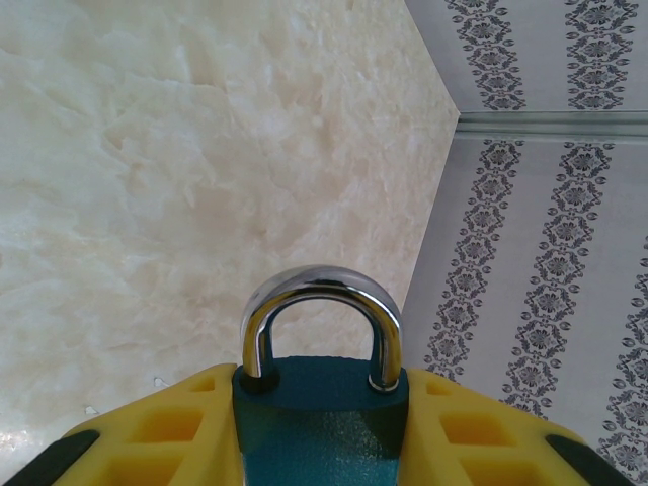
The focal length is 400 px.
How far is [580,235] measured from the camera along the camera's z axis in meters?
0.63

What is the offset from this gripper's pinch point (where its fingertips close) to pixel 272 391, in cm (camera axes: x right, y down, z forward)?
(-1.0, -0.4, -1.1)

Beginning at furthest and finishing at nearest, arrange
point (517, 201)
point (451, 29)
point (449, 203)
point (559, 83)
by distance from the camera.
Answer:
point (449, 203) > point (517, 201) > point (559, 83) > point (451, 29)

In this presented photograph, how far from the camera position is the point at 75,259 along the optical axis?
24.9 centimetres

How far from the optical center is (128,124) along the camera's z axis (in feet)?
0.85

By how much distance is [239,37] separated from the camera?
0.32m

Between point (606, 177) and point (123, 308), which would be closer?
point (123, 308)

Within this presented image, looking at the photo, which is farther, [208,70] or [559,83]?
[559,83]

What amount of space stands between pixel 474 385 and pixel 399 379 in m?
0.65

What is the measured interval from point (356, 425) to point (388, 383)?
0.035 ft

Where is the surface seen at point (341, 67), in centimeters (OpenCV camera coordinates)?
(2.6, -19.1, 42.4)

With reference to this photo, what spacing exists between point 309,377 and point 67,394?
0.814 ft

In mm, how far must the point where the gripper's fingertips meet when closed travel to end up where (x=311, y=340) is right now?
392

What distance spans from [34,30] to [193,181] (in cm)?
12.9

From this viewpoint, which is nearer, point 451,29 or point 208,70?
point 208,70

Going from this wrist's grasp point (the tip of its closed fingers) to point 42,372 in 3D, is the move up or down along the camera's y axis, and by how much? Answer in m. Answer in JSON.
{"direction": "down", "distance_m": 0.044}

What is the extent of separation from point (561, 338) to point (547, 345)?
0.075 feet

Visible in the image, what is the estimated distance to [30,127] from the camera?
21.7 cm

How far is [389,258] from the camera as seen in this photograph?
0.60 metres

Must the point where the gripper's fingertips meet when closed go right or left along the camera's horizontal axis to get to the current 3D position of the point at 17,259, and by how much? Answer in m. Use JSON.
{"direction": "left", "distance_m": 0.171}

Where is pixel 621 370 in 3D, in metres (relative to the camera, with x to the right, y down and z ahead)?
(0.431, 0.176, 0.559)

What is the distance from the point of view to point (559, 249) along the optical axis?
0.64 metres

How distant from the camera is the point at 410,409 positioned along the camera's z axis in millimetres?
76

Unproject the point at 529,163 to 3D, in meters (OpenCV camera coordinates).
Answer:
(0.374, -0.146, 0.699)

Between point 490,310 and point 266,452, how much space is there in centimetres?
66.6

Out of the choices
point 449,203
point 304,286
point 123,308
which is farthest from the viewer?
point 449,203

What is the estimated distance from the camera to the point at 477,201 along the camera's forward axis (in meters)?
0.73
